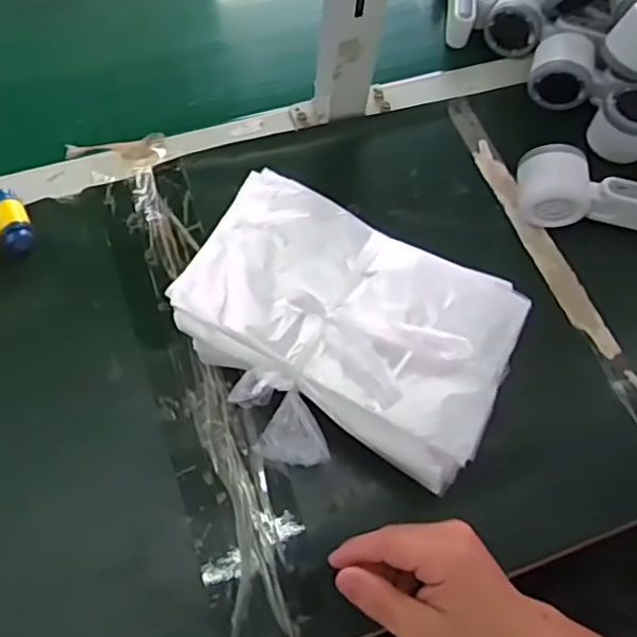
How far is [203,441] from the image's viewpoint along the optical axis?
477 millimetres

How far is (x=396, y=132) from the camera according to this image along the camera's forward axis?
1.957ft

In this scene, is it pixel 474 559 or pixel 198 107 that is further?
pixel 198 107

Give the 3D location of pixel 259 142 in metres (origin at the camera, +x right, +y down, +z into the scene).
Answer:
(-0.056, -0.167, 0.584)

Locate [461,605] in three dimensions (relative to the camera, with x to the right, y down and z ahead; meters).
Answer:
(0.081, 0.163, 0.383)

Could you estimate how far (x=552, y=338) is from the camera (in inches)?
22.83

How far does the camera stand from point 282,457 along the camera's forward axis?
0.465 metres

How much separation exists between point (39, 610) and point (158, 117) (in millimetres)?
418

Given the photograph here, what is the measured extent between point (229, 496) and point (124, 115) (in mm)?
367

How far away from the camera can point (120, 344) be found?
503 millimetres

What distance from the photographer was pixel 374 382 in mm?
436

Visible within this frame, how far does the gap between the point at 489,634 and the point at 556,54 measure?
497 mm

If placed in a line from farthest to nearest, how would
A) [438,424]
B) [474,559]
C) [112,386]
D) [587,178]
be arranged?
[587,178] → [112,386] → [438,424] → [474,559]

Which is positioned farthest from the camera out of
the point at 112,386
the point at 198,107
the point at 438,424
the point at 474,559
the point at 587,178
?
the point at 198,107

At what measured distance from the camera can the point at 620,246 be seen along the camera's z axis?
1.924ft

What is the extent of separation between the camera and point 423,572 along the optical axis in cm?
39.0

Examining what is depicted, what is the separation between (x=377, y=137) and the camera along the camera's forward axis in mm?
594

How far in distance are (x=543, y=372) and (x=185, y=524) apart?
1.182 feet

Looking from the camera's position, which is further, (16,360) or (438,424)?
(16,360)

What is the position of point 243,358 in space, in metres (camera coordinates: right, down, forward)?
(-0.054, 0.027, 0.453)

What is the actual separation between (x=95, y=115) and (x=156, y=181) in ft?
0.361

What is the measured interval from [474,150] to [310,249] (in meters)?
0.229

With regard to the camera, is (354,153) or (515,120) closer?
(354,153)
